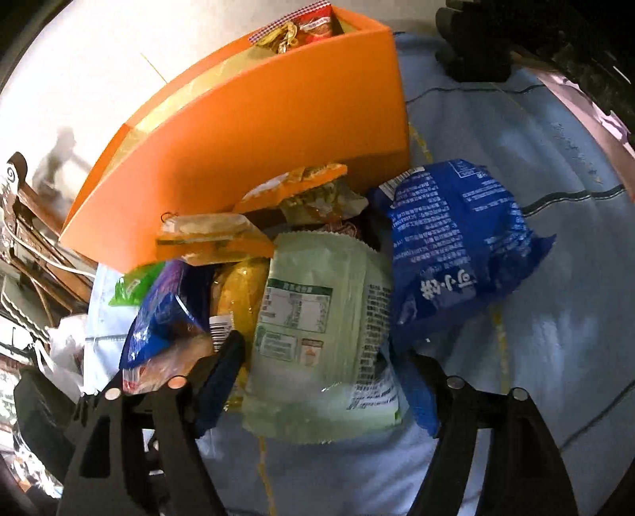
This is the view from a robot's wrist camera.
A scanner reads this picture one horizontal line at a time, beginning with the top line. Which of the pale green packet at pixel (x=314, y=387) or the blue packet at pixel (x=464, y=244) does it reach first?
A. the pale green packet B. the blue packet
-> B
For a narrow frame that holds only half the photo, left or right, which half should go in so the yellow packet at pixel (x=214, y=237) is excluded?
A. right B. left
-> A
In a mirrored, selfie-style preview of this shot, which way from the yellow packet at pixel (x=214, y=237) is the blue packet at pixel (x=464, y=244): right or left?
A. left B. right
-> A
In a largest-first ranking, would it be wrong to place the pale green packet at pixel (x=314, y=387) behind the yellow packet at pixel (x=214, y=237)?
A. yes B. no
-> A
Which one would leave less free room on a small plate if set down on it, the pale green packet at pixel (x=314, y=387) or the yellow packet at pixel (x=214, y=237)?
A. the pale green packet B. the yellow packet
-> A
